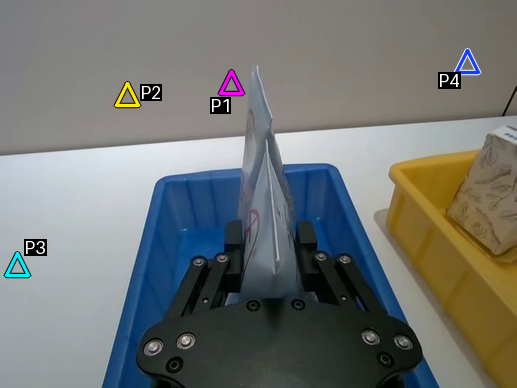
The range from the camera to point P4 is 19.1 inches.
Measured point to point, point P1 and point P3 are 13.1 inches apart.
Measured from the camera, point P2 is 16.8 inches away.
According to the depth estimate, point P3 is 12.9 inches from the camera.
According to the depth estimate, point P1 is 17.3 inches from the camera.
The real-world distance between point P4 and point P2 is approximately 19.9 inches.
